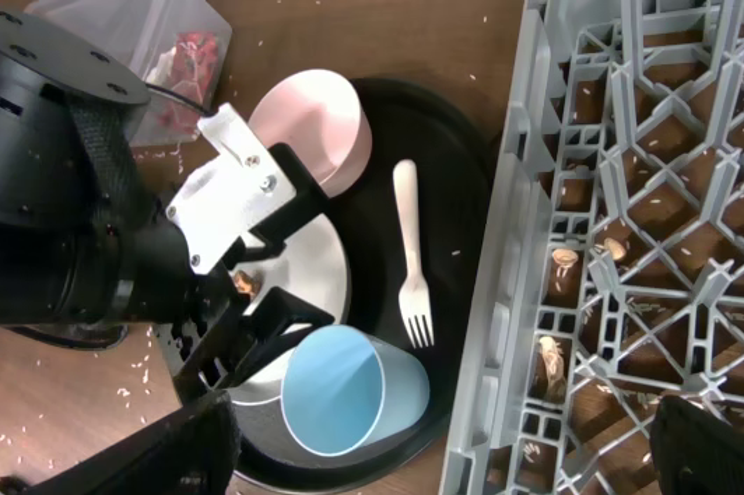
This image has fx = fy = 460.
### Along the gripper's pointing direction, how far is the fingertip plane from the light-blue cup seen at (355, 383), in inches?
7.7 inches

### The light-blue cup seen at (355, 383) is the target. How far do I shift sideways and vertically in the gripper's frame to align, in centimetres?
6.3 centimetres to the left, 16.1 centimetres down

